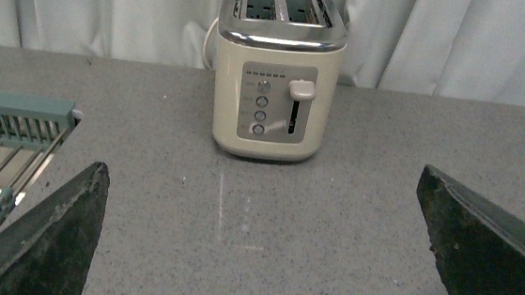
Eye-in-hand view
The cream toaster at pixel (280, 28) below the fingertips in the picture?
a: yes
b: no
b
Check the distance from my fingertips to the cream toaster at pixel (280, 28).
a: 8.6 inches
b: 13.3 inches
b
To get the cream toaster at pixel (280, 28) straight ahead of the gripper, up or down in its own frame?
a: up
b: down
b
